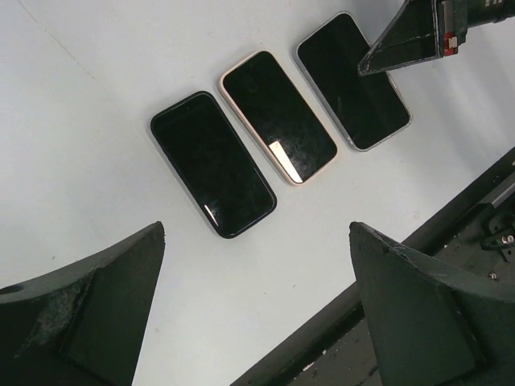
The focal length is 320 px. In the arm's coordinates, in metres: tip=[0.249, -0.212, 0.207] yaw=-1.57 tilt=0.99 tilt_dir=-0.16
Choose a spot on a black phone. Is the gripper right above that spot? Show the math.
Black phone: pixel (213, 165)
Spot straight below the gripper: (215, 228)
Offset right in the picture ≈ -0.003 m
Offset up in the picture ≈ 0.066 m
Picture right, in the arm's axes = (cos(yaw), sin(yaw)) = (cos(-1.57), sin(-1.57)) = (0.001, -1.000)
Picture up, in the arm's axes = (-sin(yaw), cos(yaw)) = (1.000, 0.001)
Move = offset right × picture right + offset up × picture up = -0.003 × (0.001, -1.000) + 0.066 × (1.000, 0.001) = (0.066, 0.003) m
New position = tip + move = (0.249, -0.212) + (0.066, 0.003) = (0.315, -0.209) m
Length of the move = √(0.066² + 0.003²) = 0.066 m
Lined up (within 0.02 m)? 0.066 ≥ 0.02, so no
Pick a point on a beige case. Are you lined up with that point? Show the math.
Beige case: pixel (278, 117)
Spot straight below the gripper: (215, 228)
Offset right in the picture ≈ 0.068 m
Offset up in the picture ≈ 0.124 m
Picture right, in the arm's axes = (cos(yaw), sin(yaw)) = (cos(-1.57), sin(-1.57)) = (0.001, -1.000)
Picture up, in the arm's axes = (-sin(yaw), cos(yaw)) = (1.000, 0.001)
Move = offset right × picture right + offset up × picture up = 0.068 × (0.001, -1.000) + 0.124 × (1.000, 0.001) = (0.124, -0.068) m
New position = tip + move = (0.249, -0.212) + (0.124, -0.068) = (0.373, -0.280) m
Length of the move = √(0.124² + (-0.068)²) = 0.141 m
Lined up (within 0.02 m)? 0.141 ≥ 0.02, so no
